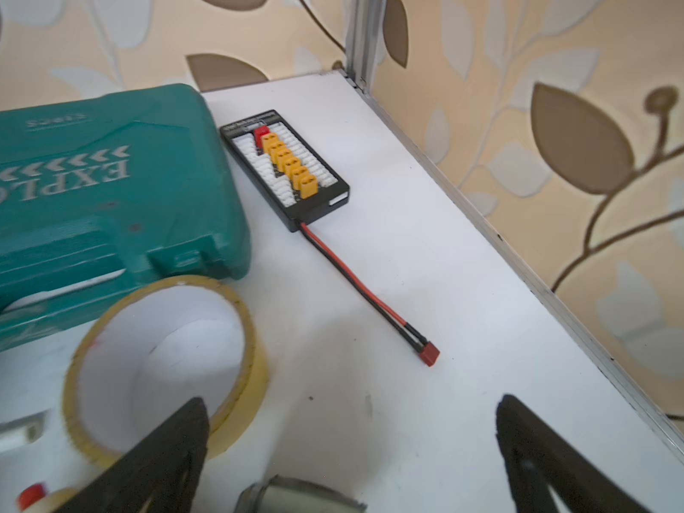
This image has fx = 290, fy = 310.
Locate a teal case and estimate the distance from the camera (cm).
Answer: [62, 199], 18.8 cm
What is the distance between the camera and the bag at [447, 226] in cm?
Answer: not found
The surface at [587, 278] is how far from the camera in cm?
Answer: 25.3
Checking: how far is the edge rail at [551, 302] from my camera right now in cm?
Answer: 27.2
At which pixel can you see the yellow tape roll, and how far away, in cm?
Answer: [160, 368], 19.0 cm
